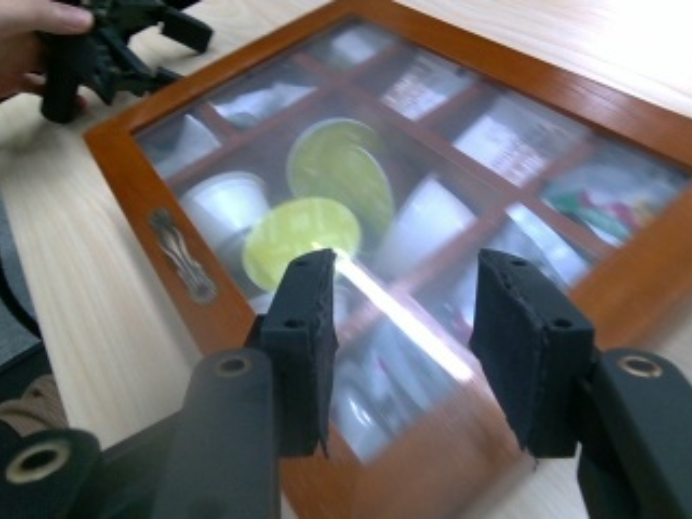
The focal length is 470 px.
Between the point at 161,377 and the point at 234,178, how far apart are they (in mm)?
105

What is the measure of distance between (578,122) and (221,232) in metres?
0.163

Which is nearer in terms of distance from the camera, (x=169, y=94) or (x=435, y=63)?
(x=435, y=63)

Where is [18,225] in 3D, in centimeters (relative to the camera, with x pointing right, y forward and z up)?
(-23.0, 33.8, 2.4)

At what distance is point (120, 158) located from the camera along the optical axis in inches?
9.54

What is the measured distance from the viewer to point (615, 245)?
158 millimetres

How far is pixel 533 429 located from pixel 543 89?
18.3 cm

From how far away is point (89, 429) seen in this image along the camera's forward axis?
22.9 cm

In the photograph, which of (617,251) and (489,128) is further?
(489,128)

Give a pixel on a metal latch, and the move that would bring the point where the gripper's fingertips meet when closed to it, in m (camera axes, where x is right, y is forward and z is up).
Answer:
(178, 254), offset (-0.080, 0.079, 0.009)

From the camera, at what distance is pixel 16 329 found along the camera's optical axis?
49.30 inches

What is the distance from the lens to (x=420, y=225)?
185 mm

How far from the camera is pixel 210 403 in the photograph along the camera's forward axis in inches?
2.43

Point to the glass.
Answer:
(513, 141)

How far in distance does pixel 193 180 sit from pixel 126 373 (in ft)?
0.340

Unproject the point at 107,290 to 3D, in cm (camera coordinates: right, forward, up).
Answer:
(-13.9, 27.9, -1.8)

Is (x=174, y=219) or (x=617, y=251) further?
(x=174, y=219)

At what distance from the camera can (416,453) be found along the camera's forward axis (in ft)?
0.411

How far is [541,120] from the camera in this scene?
0.204m
